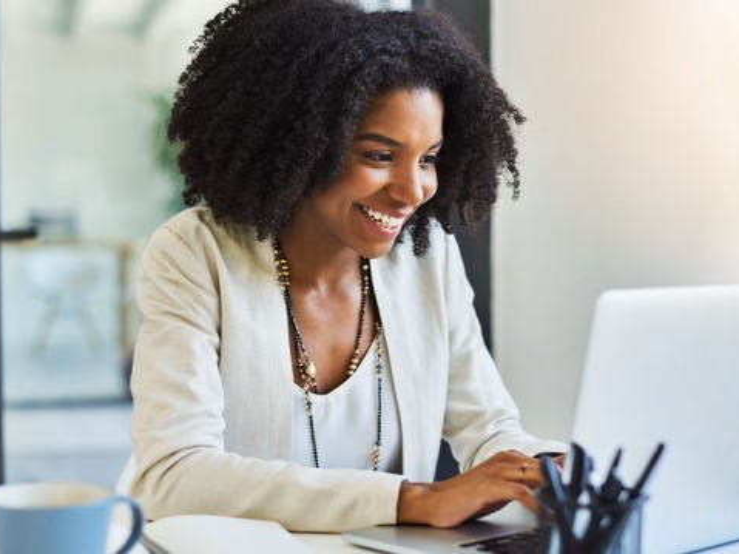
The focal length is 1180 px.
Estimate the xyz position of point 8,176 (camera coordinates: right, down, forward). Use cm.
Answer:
(-84, -23, 275)

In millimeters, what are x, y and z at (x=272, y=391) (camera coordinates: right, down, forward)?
(-127, 149, 1536)

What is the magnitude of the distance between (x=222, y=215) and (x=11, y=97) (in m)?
1.31

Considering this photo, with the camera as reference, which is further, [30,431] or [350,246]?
[30,431]

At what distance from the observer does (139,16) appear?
9.22 ft

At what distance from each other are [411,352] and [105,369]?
4.75 feet

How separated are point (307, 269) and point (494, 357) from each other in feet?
3.99

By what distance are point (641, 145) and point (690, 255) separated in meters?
0.25

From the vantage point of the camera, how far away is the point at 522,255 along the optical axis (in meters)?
2.75

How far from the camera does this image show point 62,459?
9.44 feet

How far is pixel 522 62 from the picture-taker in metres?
2.68

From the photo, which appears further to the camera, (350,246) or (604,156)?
(604,156)

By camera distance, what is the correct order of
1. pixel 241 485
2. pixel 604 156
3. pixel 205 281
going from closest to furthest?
pixel 241 485 < pixel 205 281 < pixel 604 156

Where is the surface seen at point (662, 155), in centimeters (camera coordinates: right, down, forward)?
(61, -25, 247)

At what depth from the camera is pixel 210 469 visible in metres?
1.32

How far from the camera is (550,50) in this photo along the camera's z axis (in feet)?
8.61

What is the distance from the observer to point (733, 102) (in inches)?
95.0

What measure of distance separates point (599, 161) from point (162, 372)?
4.61 ft

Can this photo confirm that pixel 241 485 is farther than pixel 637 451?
Yes

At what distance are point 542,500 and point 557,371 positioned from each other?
1.79 meters

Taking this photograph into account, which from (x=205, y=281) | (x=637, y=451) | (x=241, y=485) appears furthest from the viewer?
(x=205, y=281)

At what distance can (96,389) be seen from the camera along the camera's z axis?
9.47 ft

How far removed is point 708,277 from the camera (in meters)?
2.45
